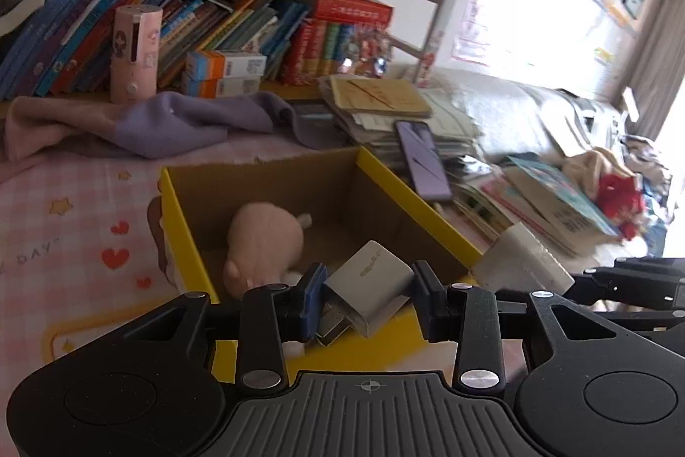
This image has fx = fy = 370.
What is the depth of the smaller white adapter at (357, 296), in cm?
13.5
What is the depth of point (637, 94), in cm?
281.1
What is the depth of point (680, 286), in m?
0.140
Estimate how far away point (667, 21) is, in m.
2.450
